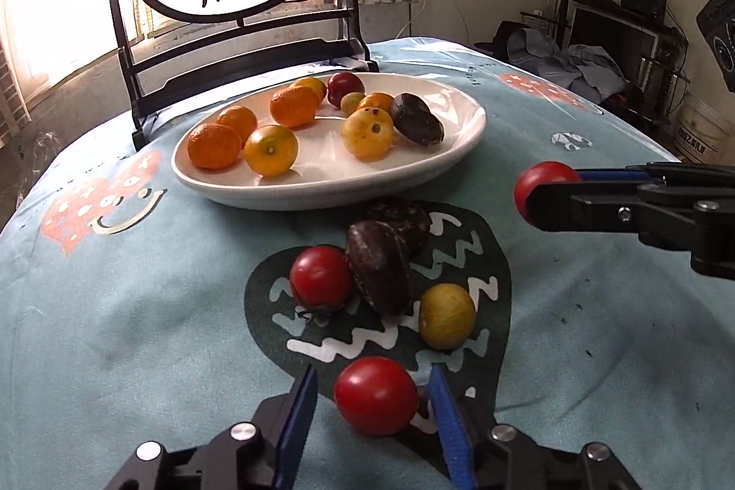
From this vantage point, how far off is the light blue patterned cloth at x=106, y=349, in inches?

That's 5.3 inches.

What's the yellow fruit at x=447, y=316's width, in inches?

Probably around 1.0 inches.

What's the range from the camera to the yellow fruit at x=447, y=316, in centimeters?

The depth is 12.9 centimeters.

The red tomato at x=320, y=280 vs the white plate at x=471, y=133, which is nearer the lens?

Pretty sure it's the red tomato.

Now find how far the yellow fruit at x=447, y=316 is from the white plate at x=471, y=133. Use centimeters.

Close to 14.1 centimeters.

